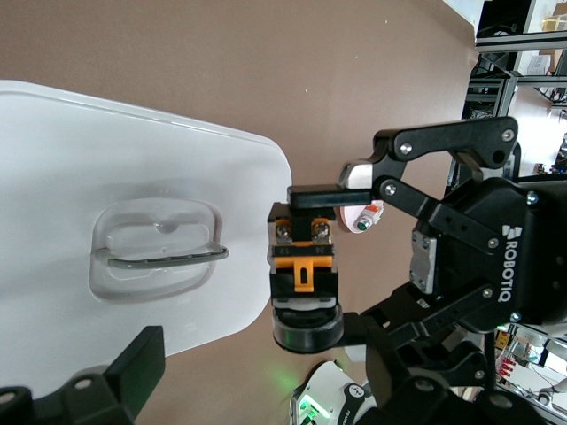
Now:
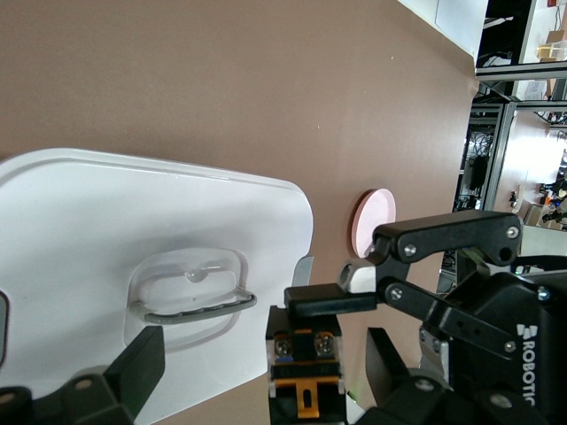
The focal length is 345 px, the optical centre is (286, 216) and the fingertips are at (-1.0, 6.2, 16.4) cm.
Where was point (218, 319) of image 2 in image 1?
[191, 272]
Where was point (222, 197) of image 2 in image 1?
[194, 147]
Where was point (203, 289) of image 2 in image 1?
[173, 241]
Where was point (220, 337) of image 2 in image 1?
[193, 291]
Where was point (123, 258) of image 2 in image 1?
[86, 201]
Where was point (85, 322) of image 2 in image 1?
[46, 264]
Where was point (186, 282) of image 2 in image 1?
[155, 233]
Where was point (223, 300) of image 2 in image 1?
[194, 252]
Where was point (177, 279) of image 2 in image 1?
[145, 228]
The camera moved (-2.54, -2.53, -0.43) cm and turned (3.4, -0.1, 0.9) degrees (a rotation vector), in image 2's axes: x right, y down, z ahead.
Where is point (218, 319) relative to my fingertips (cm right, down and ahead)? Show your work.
Match in image 1: (191, 272)
Lens distortion: small
With the camera's turn undone = (191, 272) rotated by (-3.4, 0.1, -0.9) degrees = (192, 295)
Parallax in x = 192 - 218 = -26 px
Pixels from centre = 192 - 286 = -94 px
Depth = (focal length * move right - pixels from centre * move ahead) / parallax = (345 * (-2.54) - (-94) * (-0.43)) / (-26) = (-876.3 - 40.42) / (-26) = -916.72 / (-26) = 35.3 cm
Right of the camera = (x - centre x) * depth / focal length = (218 - 286) * 35.3 / 345 = -7.0 cm
Down from the camera = (y - centre y) * depth / focal length = (319 - 216) * 35.3 / 345 = 10.5 cm
Offset = (right, down, depth) - fingertips = (-7.0, 10.5, 35.3) - (-1.0, 6.2, 16.4) = (-6.0, 4.3, 18.9) cm
Would closing now pinch that exact spot? no
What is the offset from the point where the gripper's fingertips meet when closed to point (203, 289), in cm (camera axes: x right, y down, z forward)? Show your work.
Match in image 1: (173, 241)
Lens distortion: small
With the camera's turn undone = (173, 241) rotated by (-3.4, 0.1, -0.9) degrees = (174, 263)
Parallax in x = 174 - 203 = -29 px
Pixels from centre = 174 - 286 = -112 px
Depth = (focal length * move right - pixels from centre * move ahead) / parallax = (345 * (-2.54) - (-112) * (-0.43)) / (-29) = (-876.3 - 48.16) / (-29) = -924.46 / (-29) = 31.9 cm
Right of the camera ≈ -7.7 cm
Down from the camera ≈ 6.9 cm
Offset = (right, down, depth) - fingertips = (-7.7, 6.9, 31.9) - (-1.0, 6.2, 16.4) = (-6.7, 0.7, 15.5) cm
Would closing now pinch that exact spot? no
